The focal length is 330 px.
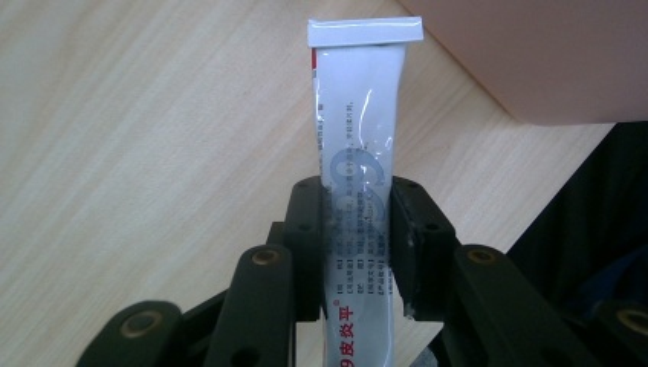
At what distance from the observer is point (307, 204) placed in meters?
0.089

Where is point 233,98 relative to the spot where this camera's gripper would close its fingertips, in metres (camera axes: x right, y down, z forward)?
(-0.055, -0.050, 0.051)

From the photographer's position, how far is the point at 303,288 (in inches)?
3.05

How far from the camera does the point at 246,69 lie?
164 mm

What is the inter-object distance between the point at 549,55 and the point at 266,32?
0.401 ft

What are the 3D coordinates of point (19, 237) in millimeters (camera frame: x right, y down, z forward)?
(-148, 26, 160)

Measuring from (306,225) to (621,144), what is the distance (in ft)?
1.029

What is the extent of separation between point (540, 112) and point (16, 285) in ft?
0.882

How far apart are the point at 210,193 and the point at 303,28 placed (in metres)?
0.095

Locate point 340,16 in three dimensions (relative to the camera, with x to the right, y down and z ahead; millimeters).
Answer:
(8, -84, 166)

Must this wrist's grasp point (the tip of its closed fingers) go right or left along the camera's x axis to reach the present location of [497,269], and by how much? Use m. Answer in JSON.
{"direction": "right", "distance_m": 0.026}

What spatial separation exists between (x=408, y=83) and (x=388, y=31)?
0.092 meters

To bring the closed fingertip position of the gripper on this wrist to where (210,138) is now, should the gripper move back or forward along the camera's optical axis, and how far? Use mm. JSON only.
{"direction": "forward", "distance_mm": 52}

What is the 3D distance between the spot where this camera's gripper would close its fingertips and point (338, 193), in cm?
1.7

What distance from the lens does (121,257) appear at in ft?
0.549

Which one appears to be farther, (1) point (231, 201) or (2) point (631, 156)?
(2) point (631, 156)

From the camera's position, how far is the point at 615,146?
27.0 centimetres

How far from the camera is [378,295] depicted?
101mm

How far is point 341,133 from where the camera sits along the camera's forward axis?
0.314 ft

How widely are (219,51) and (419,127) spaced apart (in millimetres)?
109

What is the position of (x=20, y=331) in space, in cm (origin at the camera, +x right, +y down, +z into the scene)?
(-15.3, 7.4, 16.6)

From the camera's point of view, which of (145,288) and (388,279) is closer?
(388,279)

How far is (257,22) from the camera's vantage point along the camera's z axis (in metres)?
0.162

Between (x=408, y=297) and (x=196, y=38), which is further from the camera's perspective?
(x=196, y=38)

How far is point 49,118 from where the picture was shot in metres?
0.155

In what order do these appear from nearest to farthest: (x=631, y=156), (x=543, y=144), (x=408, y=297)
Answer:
1. (x=408, y=297)
2. (x=543, y=144)
3. (x=631, y=156)

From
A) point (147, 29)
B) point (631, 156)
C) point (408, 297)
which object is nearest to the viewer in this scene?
point (408, 297)
